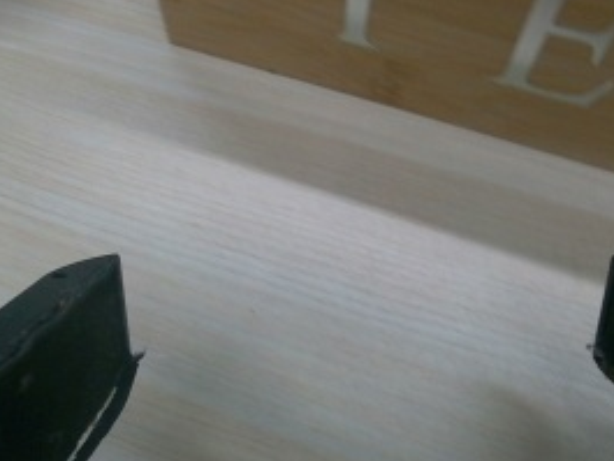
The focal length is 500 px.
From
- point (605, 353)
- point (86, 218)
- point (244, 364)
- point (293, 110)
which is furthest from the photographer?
point (293, 110)

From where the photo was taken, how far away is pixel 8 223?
13.2 centimetres

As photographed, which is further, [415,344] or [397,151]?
[397,151]

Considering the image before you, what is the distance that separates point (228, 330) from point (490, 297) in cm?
6.3

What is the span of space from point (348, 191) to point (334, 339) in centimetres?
4.2

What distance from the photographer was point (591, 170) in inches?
5.57

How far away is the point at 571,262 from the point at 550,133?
3.8 centimetres

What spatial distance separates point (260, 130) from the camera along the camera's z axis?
0.489 feet

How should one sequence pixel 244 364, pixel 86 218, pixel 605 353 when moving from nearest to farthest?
pixel 605 353, pixel 244 364, pixel 86 218

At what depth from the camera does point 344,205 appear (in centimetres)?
13.5

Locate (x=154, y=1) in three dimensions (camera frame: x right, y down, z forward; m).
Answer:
(-0.055, -0.082, 0.182)

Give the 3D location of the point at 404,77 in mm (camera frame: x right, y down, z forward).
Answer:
(28, -43, 143)

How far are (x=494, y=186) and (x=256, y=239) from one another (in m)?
0.067

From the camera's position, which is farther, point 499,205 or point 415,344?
point 499,205

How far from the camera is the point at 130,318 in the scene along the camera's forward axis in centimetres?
11.7

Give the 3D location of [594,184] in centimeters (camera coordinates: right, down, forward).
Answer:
(8.1, -1.3, 13.9)

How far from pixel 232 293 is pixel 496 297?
64mm

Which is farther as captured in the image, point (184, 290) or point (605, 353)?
point (184, 290)

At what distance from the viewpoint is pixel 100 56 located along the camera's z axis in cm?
16.6

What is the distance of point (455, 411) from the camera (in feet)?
0.351

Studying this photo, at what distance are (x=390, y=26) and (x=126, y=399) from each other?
0.111 metres

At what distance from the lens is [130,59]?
6.52 inches

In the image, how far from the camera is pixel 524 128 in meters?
0.141
